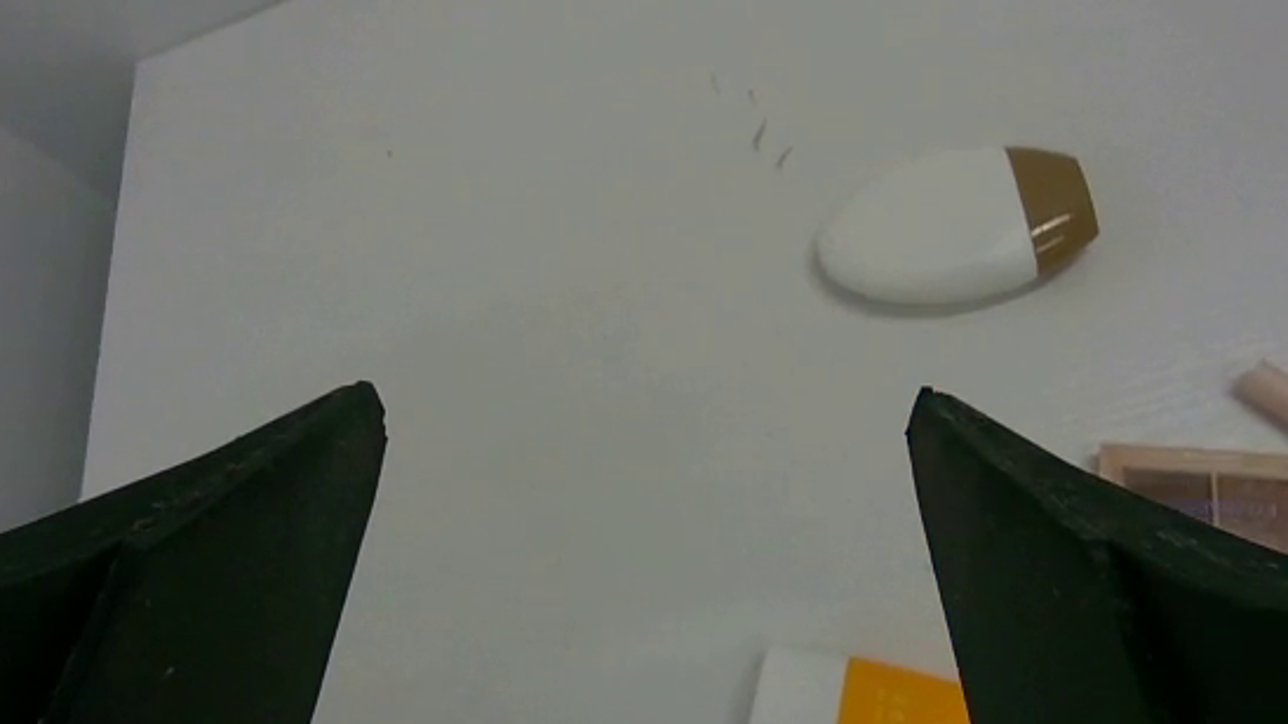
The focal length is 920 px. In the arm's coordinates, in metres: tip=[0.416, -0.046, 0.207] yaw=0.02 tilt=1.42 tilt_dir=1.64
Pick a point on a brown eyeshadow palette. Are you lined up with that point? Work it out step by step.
Brown eyeshadow palette: at (1275, 501)
Going straight down, the gripper lands at: (833, 632)
Offset right in the picture: about 0.141 m
Offset up in the picture: about 0.028 m
Picture right, in the arm's axes = (cos(yaw), sin(yaw)) = (cos(0.02), sin(0.02)) = (1.000, 0.020)
Picture up, in the arm's axes = (-sin(yaw), cos(yaw)) = (-0.020, 1.000)
Move = offset right * picture right + offset up * picture up = 0.141 * (1.000, 0.020) + 0.028 * (-0.020, 1.000) = (0.140, 0.031) m
New position = tip + move = (0.416, -0.046) + (0.140, 0.031) = (0.556, -0.015) m
Length of the move = sqrt(0.140^2 + 0.031^2) = 0.143 m
Lined up (within 0.02 m)? 0.143 >= 0.02, so no
